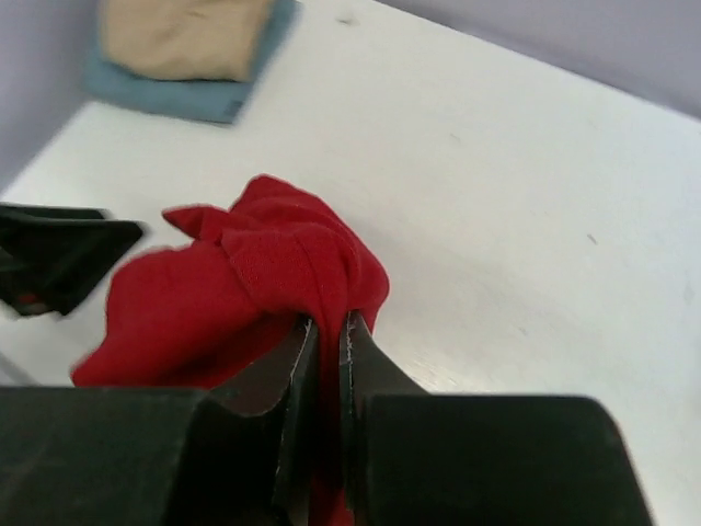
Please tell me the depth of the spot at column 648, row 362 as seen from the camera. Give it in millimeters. About 442 mm
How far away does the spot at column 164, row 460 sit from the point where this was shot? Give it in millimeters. About 34 mm
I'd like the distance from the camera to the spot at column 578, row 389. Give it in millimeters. About 439 mm
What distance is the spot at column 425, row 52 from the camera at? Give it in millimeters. About 607 mm
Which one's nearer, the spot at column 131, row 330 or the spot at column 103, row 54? The spot at column 131, row 330
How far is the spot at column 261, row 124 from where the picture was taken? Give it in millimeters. About 591 mm
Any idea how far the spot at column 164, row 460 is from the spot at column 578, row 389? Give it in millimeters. About 488 mm
